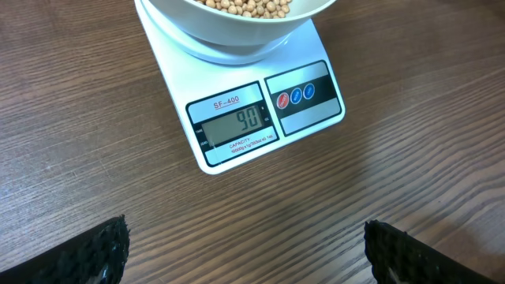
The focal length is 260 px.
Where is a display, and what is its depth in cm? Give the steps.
Pixel: (239, 122)
Edge pixels: (206, 135), (260, 114)
Apparent span = √((260 − 206)² + (135 − 114)²) = 58 px
Physical span ≈ 5.0 cm
Depth = focal length × physical span ÷ apparent span = 260 × 5.0 ÷ 58 = 22.4 cm
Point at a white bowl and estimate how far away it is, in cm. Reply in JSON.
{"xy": [225, 28], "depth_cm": 15.1}
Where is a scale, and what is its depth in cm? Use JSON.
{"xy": [256, 97], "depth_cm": 22.4}
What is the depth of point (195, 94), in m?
0.208
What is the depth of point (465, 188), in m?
0.296
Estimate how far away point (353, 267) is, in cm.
24.5
